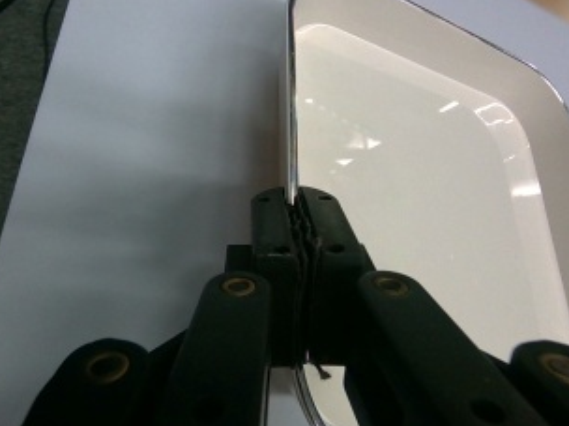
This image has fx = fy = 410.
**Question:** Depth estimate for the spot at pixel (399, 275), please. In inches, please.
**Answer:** 3.0in

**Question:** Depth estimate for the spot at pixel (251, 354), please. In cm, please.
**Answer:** 5.7cm

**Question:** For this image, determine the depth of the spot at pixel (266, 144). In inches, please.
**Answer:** 5.7in

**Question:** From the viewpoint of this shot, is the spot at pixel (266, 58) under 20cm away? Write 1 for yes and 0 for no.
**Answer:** 1

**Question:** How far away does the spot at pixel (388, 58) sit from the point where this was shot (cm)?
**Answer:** 19.2cm

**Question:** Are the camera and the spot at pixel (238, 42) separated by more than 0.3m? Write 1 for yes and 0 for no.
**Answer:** 0

